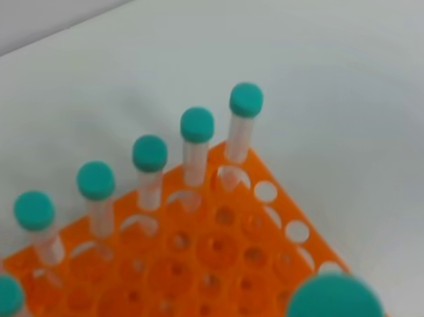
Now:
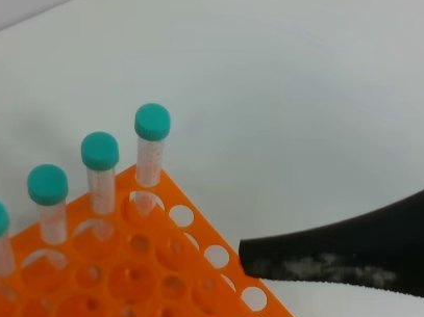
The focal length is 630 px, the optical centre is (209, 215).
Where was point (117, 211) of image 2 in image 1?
[206, 184]
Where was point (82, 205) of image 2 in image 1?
[176, 176]
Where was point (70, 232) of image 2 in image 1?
[163, 200]
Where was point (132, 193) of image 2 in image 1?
[220, 168]
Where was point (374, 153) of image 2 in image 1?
out of view
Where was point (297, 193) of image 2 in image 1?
[378, 177]
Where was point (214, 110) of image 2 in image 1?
[299, 93]
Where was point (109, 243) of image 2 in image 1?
[198, 213]
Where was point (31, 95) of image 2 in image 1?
[129, 73]
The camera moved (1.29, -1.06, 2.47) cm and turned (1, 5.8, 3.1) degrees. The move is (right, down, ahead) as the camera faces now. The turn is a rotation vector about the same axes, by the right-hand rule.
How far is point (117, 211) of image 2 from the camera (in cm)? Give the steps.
Same point in image 1: (206, 184)
Lens distortion: small
Corrected for the turn = (206, 184) rotated by (-1, -5.8, -3.1) degrees = (141, 197)
Parallax in x = 141 - 117 = 24 px
Pixels from centre = 141 - 209 = -68 px
Depth = (focal length · move right - pixels from centre · move ahead) / parallax = (630 · 1.29 - (-68) · 2.47) / 24 = (812.7 - (-167.96)) / 24 = 980.66 / 24 = 40.9 cm
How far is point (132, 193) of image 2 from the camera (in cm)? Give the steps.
Same point in image 1: (220, 168)
Lens distortion: small
Corrected for the turn = (220, 168) rotated by (-1, -5.8, -3.1) degrees = (154, 180)
Parallax in x = 154 - 132 = 22 px
Pixels from centre = 154 - 209 = -55 px
Depth = (focal length · move right - pixels from centre · move ahead) / parallax = (630 · 1.29 - (-55) · 2.47) / 22 = (812.7 - (-135.85)) / 22 = 948.55 / 22 = 43.1 cm
